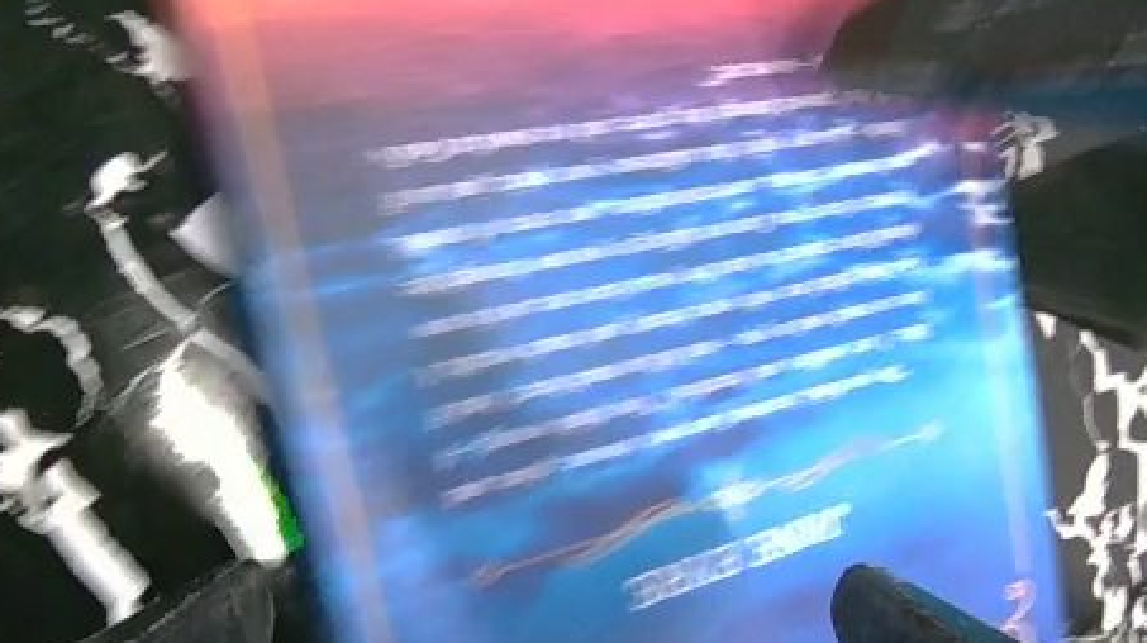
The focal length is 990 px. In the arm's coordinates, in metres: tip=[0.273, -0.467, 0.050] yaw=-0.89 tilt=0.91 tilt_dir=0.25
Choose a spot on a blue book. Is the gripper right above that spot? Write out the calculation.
Blue book: at (639, 322)
Where the gripper would land: (535, 583)
Error right in the picture ≈ 0.017 m
Error up in the picture ≈ 0.042 m
Picture right, in the arm's axes = (cos(yaw), sin(yaw)) = (cos(-0.89), sin(-0.89)) = (0.629, -0.777)
Picture up, in the arm's axes = (-sin(yaw), cos(yaw)) = (0.777, 0.629)
Move = error right × picture right + error up × picture up = 0.017 × (0.629, -0.777) + 0.042 × (0.777, 0.629) = (0.043, 0.013) m
Goal = tip + move = (0.273, -0.467) + (0.043, 0.013) = (0.316, -0.454) m
Length of the move = √(0.043² + 0.013²) = 0.045 m
Lined up (within 0.02 m)? 0.045 ≥ 0.02, so no
